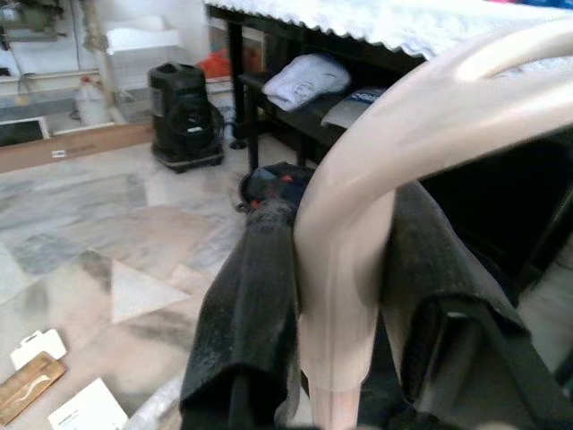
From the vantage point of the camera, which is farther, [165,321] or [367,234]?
[165,321]

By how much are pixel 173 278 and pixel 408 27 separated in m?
0.91

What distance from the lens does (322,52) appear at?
112.3 cm

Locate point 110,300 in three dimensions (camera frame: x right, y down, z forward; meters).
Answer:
(-0.494, 0.257, 1.018)

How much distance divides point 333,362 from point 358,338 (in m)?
0.01

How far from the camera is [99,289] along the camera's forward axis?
104.8 cm

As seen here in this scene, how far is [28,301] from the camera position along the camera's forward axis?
1.00 metres

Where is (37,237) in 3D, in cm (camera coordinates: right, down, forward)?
(-83.5, 9.8, 121.5)

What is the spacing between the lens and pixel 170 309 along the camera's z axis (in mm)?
1003

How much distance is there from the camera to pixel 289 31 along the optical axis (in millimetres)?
1117

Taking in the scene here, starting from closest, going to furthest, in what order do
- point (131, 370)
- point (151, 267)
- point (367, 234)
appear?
point (367, 234), point (131, 370), point (151, 267)

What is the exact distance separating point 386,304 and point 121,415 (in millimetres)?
868

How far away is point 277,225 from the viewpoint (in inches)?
2.97

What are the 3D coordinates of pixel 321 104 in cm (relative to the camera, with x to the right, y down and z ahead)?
(9.9, -29.5, 103.2)

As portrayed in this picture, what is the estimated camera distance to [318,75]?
106.3 cm

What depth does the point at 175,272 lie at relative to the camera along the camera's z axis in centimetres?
111.0

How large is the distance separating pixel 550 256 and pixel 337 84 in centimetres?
75.0

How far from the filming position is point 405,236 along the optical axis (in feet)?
0.22

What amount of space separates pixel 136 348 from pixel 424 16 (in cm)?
100.9

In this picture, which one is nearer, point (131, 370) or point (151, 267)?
point (131, 370)

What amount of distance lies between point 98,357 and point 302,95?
0.86m

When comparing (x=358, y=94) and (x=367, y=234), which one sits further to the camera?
(x=358, y=94)

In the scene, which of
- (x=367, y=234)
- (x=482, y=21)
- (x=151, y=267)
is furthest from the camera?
(x=151, y=267)
